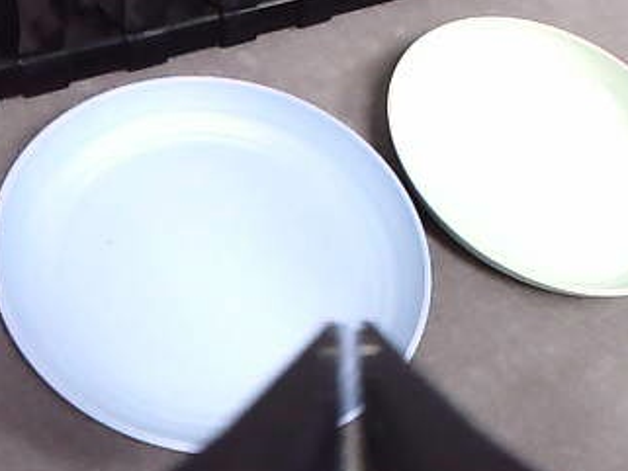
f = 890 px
Input: Could you check which is nearer to the camera, the spot at <358, 94> or the spot at <98, 165>? Answer in a sentence.
Output: The spot at <98, 165> is nearer.
Input: Is the spot at <233, 30> more distant from the camera than 30 cm?
Output: yep
Input: How far is it from the spot at <335, 415> over to the spot at <507, 126>? Tell me briefly.
Output: About 44 cm, straight-line.
Input: how far the spot at <441, 180> from the spot at <358, 94>
Tell me briefly.
Output: ~7 cm
Input: Taking the spot at <335, 415> as the reference, how far behind it is the spot at <507, 126> in depth? Tell me briefly.
Output: Looks like 42 cm.
Input: Depth to the spot at <120, 167>, please. Answer in a sentence.
Output: I'd estimate 45 cm.
Input: The spot at <120, 167> to the spot at <233, 30>, how far? Answer in a sentence.
Output: My estimate is 11 cm.
Input: I'd like the distance from the camera to the spot at <441, 180>. Tell me briefly.
Output: 49 cm.
